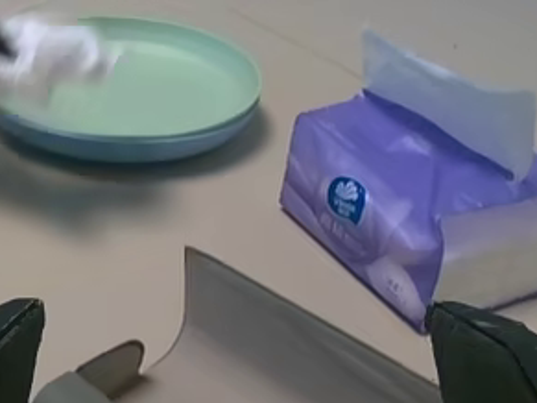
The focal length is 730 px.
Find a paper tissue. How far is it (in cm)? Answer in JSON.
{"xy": [417, 178], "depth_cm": 33.5}
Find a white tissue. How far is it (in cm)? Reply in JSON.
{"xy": [491, 122], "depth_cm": 31.3}
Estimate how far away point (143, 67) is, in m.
0.54
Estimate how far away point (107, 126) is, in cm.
45.2
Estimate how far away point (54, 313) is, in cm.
31.7
